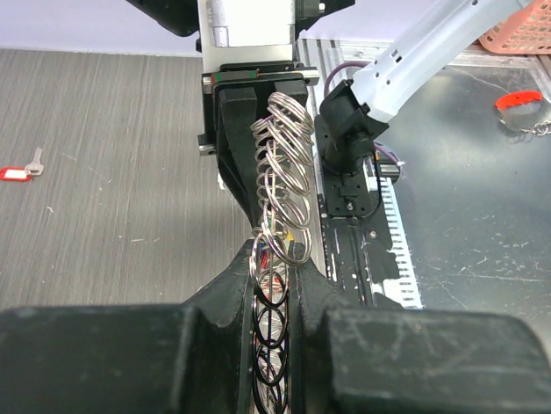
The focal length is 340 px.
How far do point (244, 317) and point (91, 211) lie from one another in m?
0.49

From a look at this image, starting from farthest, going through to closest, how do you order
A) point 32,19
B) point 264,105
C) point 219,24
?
point 32,19 > point 264,105 > point 219,24

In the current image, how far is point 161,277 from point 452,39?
1.476ft

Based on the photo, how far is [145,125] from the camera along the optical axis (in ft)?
1.91

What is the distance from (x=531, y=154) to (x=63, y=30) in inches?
35.61

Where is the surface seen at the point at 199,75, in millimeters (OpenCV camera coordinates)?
(-143, -248, 647)

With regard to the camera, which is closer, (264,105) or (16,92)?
(264,105)

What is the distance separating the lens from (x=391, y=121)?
63.8cm

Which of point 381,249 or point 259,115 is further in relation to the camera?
point 381,249

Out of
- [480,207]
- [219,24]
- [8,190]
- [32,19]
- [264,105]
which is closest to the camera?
[219,24]

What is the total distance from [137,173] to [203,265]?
0.18m

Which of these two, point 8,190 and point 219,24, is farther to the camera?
point 8,190

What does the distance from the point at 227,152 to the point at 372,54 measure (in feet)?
1.94

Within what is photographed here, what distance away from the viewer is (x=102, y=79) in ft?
2.03

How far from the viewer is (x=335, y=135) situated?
46.7 cm

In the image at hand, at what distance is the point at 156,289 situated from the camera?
45.7 centimetres

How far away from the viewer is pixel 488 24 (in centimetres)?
34.9

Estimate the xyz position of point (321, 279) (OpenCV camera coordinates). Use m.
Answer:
(0.013, 0.021, 0.099)

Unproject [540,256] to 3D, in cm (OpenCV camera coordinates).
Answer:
(42.0, 7.8, 53.7)

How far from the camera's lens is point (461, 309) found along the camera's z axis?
1.585 ft

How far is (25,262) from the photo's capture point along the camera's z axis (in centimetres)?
45.6

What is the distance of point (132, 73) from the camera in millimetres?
634

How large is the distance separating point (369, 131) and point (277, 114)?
36.2 cm
